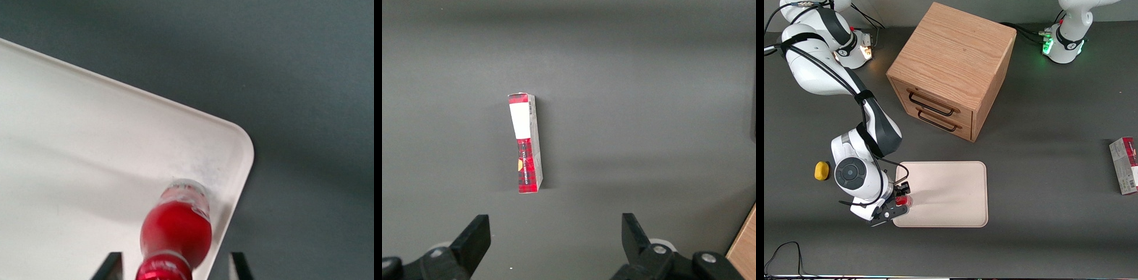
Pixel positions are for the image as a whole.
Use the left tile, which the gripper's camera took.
Prompt: By how much should the gripper move forward to bring its tips level with the coke bottle @ (175,244)?
Response: Approx. 0.5 inches.

